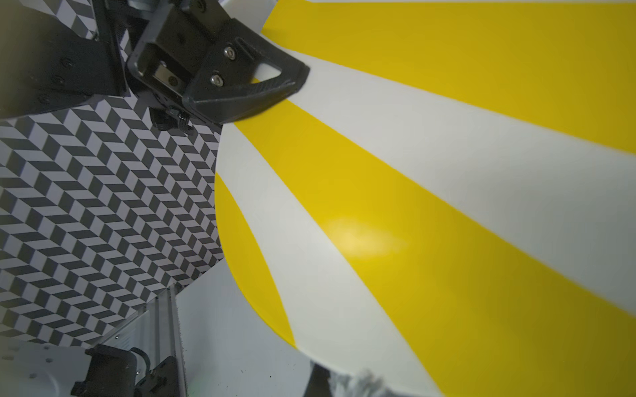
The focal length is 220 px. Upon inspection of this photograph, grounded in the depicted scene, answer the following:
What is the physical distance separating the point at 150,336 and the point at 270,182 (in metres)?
0.603

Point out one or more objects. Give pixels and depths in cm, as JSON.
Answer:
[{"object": "cloth", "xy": [358, 382], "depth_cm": 6.1}]

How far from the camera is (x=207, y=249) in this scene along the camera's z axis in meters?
0.647

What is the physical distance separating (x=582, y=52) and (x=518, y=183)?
0.121 ft

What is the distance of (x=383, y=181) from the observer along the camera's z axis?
8.8cm

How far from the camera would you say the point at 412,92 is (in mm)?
91

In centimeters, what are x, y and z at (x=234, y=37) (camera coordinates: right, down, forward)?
(-5.7, -10.3, 15.7)

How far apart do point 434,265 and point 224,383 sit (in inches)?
17.68

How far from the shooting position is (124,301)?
569mm

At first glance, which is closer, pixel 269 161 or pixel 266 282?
pixel 266 282

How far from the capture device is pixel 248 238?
0.390 feet

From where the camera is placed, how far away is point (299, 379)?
33.2cm

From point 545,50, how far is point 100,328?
0.846 m

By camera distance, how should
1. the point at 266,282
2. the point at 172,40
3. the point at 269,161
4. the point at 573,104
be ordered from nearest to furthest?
the point at 573,104
the point at 266,282
the point at 269,161
the point at 172,40

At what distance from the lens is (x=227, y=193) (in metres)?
0.143

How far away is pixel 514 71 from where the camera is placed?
2.74 inches

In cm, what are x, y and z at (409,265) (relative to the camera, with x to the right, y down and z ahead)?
(3.1, 2.1, 7.4)

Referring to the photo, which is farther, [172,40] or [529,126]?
[172,40]
